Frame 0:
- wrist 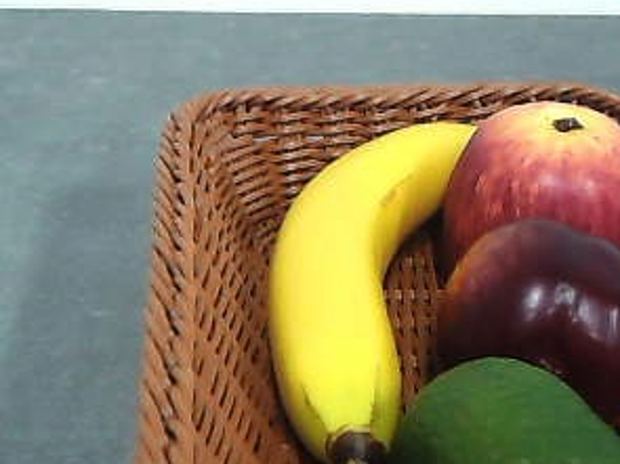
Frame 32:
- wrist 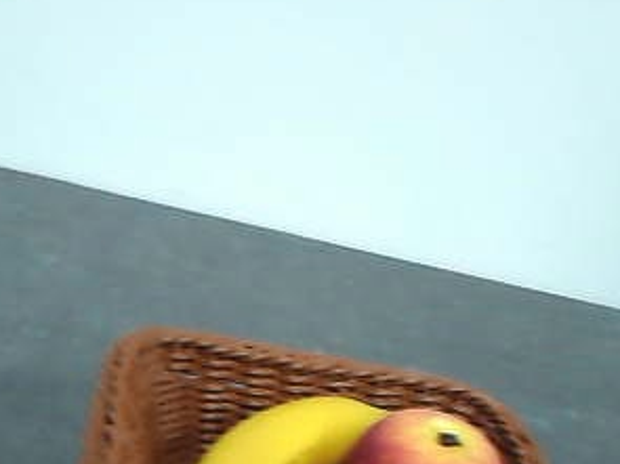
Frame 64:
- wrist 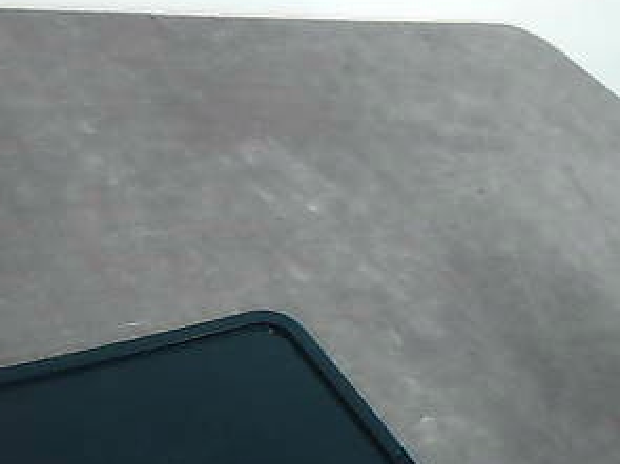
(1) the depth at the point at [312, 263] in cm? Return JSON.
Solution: {"value_cm": 67.5}
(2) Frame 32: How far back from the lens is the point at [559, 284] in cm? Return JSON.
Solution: {"value_cm": 83.4}
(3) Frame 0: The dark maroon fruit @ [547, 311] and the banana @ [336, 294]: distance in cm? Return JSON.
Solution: {"value_cm": 6.5}
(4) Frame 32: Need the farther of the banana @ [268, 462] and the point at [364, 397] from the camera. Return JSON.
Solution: {"value": "point at [364, 397]"}
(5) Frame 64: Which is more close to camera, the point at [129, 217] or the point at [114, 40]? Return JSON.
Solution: {"value": "point at [129, 217]"}
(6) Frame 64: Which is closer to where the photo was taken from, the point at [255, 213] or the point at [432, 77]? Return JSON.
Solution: {"value": "point at [255, 213]"}
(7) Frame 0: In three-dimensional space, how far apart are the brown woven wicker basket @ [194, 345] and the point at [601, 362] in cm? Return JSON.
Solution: {"value_cm": 11.9}
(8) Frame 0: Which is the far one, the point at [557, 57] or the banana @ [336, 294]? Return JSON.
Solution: {"value": "point at [557, 57]"}
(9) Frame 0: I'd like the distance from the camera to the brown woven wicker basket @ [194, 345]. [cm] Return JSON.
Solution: {"value_cm": 25.4}
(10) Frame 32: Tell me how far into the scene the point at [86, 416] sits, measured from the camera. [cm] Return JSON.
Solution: {"value_cm": 47.4}
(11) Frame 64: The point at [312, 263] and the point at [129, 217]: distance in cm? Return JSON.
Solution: {"value_cm": 13.2}
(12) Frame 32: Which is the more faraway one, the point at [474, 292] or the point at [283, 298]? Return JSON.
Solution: {"value": "point at [474, 292]"}
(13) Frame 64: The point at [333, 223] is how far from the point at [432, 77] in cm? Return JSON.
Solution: {"value_cm": 34.5}
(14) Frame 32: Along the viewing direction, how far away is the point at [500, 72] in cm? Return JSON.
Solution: {"value_cm": 75.5}
